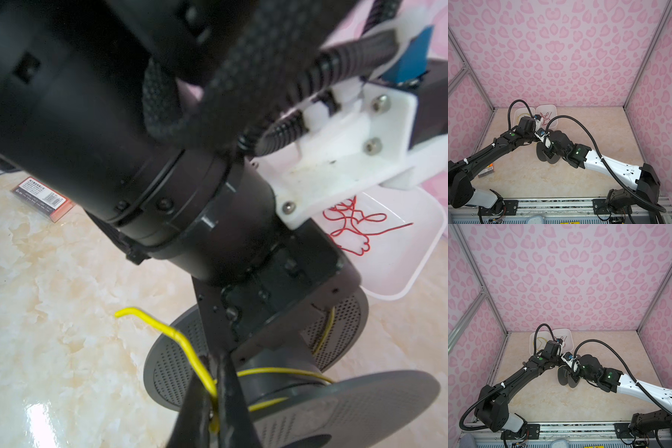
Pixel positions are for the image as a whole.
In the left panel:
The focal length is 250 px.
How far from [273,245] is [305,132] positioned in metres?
0.046

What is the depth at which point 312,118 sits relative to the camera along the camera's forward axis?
0.099 metres

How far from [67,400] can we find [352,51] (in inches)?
14.82

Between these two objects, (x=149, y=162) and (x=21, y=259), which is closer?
(x=149, y=162)

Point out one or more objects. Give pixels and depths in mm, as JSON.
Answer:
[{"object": "spool", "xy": [340, 404], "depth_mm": 130}]

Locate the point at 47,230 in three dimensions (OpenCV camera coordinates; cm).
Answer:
(-28.1, 1.0, 38.7)

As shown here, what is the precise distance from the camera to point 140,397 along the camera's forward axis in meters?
0.286

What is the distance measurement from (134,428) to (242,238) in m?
0.286

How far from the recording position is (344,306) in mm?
207

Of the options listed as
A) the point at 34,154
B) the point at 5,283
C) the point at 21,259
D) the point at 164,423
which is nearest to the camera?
the point at 34,154

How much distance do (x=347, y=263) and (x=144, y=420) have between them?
297 millimetres

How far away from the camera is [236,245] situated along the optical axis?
10.2 centimetres

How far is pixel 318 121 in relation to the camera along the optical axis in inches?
3.91

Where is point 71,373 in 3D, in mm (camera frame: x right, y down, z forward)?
(-183, 167, 289)

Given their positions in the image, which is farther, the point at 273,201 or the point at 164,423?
the point at 164,423

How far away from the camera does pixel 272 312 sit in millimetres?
98

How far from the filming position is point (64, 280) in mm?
347

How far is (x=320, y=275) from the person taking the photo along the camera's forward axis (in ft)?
0.302
